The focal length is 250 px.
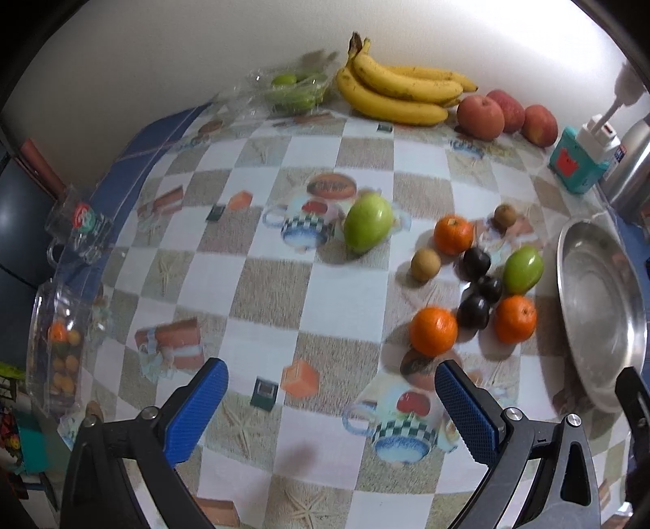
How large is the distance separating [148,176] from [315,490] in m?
0.481

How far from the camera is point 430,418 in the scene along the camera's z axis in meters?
0.163

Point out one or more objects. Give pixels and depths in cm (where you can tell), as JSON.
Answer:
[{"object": "glass mug", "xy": [76, 226]}, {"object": "green mango", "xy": [368, 222], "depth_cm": 19.6}]

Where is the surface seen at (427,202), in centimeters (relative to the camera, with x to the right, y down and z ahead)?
(10.3, -8.7, 23.6)

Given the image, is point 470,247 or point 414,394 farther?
point 470,247

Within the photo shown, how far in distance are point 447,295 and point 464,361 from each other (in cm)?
5.9

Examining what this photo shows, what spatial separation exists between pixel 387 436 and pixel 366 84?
420mm

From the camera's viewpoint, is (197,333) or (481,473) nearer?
(481,473)

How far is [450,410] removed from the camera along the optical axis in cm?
8.9

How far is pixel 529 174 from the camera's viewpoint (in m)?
0.242

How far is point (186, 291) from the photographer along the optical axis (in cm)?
22.8

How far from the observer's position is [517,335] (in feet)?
0.511

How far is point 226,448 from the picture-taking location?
0.167 m

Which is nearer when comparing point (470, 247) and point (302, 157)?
point (470, 247)

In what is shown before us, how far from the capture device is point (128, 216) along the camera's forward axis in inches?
11.48

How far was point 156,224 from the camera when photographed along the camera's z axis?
0.889 ft

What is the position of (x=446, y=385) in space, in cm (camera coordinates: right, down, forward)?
(5.2, 4.4, 9.5)

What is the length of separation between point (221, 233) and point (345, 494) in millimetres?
277
